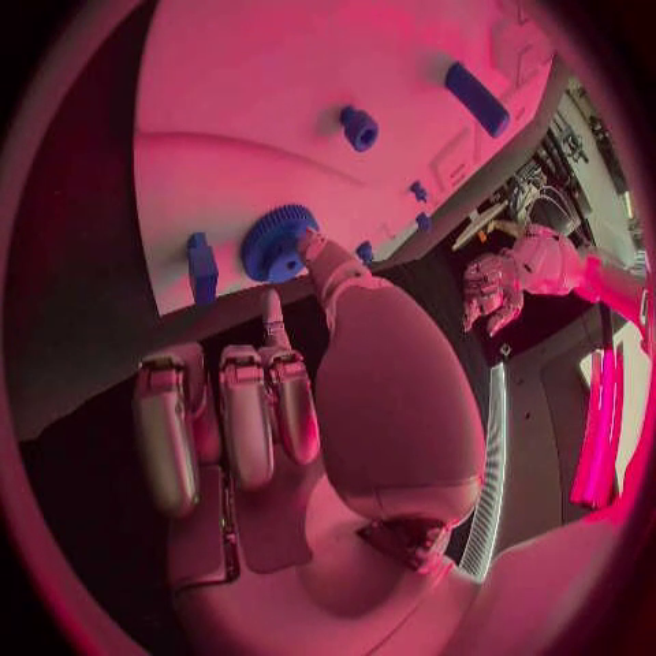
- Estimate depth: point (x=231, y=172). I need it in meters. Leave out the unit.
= 0.071
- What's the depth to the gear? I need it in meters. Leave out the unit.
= 0.115
